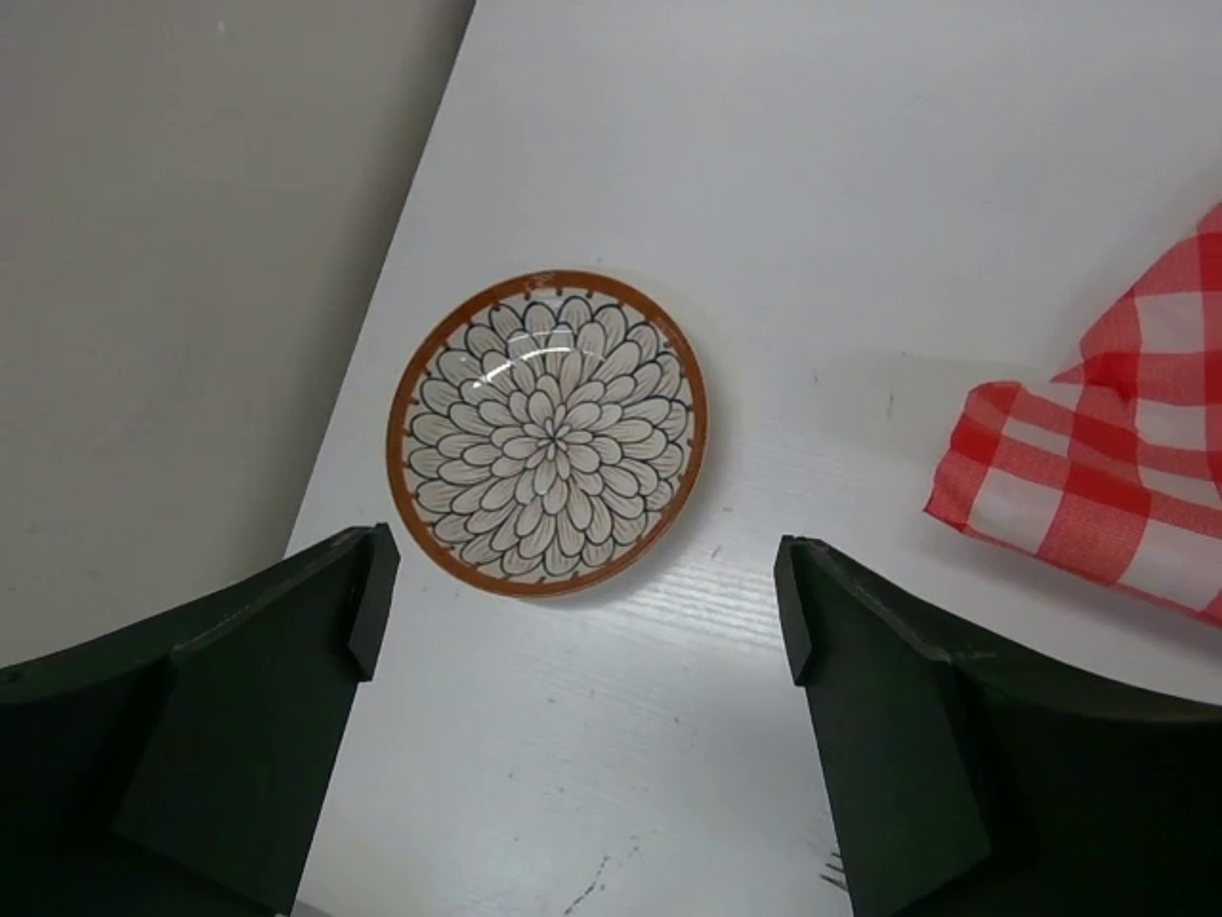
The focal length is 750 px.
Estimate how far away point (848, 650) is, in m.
0.113
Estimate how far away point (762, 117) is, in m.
0.501
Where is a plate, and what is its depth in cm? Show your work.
Location: (548, 430)
Opposite edges: (547, 274), (547, 593)
Size in pixels = 593 - 274 = 319 px
Actual size ≈ 20.2 cm
Distance from the camera = focal length * actual size / size in pixels = 750 * 20.2 / 319 = 47.5 cm
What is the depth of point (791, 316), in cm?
46.3
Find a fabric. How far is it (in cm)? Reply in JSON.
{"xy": [1089, 469], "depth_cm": 30.6}
